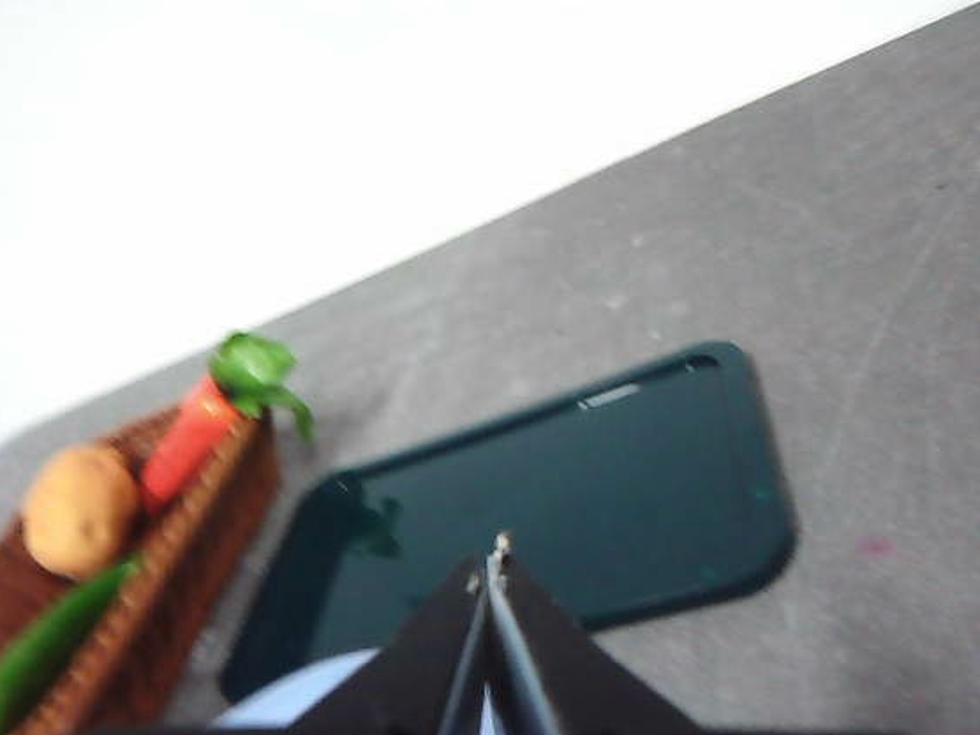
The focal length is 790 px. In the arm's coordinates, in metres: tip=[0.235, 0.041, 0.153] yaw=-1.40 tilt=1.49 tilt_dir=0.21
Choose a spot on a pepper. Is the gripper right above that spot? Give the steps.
Pepper: pixel (34, 654)
Where the gripper would land: below the picture
Offset right in the picture: about -0.307 m
Offset up in the picture: about 0.221 m
Picture right, in the arm's axes = (cos(yaw), sin(yaw)) = (cos(-1.40), sin(-1.40)) = (0.170, -0.985)
Picture up, in the arm's axes = (-sin(yaw), cos(yaw)) = (0.985, 0.170)
Move = offset right * picture right + offset up * picture up = -0.307 * (0.170, -0.985) + 0.221 * (0.985, 0.170) = (0.165, 0.340) m
Target = tip + move = (0.235, 0.041) + (0.165, 0.340) = (0.400, 0.381) m
Distance to move = sqrt(0.165^2 + 0.340^2) = 0.378 m
Lined up (within 0.02 m)? 0.378 >= 0.02, so no
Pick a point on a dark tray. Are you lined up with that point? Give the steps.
Dark tray: pixel (616, 485)
Where the gripper would land: below the picture
Offset right in the picture: about 0.007 m
Offset up in the picture: about 0.209 m
Picture right, in the arm's axes = (cos(yaw), sin(yaw)) = (cos(-1.40), sin(-1.40)) = (0.170, -0.985)
Picture up, in the arm's axes = (-sin(yaw), cos(yaw)) = (0.985, 0.170)
Move = offset right * picture right + offset up * picture up = 0.007 * (0.170, -0.985) + 0.209 * (0.985, 0.170) = (0.207, 0.029) m
Target = tip + move = (0.235, 0.041) + (0.207, 0.029) = (0.442, 0.070) m
Distance to move = sqrt(0.207^2 + 0.029^2) = 0.209 m
Lined up (within 0.02 m)? 0.209 >= 0.02, so no
